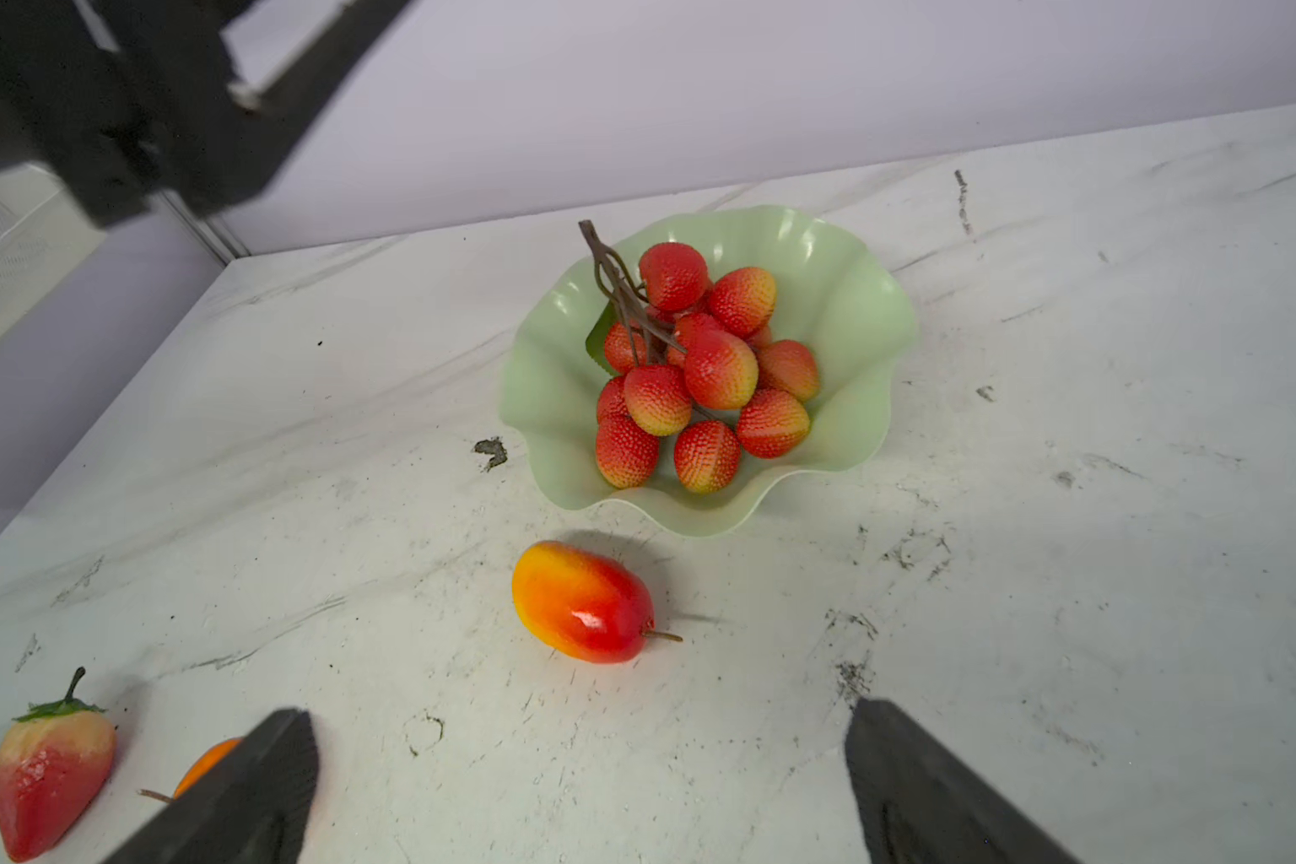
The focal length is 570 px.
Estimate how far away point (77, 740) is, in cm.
33.0
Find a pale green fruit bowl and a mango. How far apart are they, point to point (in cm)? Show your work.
Pale green fruit bowl: pixel (861, 313), depth ≈ 30.8 cm
Mango: pixel (581, 602), depth ≈ 26.8 cm
Gap in the image plane ≈ 20.3 cm
Depth gap = 30.8 - 26.8 = 4.0 cm
Total distance = √(gap in the image plane² + depth gap²) = √(20.3² + 4.0²) = 20.7 cm
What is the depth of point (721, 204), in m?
0.488
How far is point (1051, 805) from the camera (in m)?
0.209
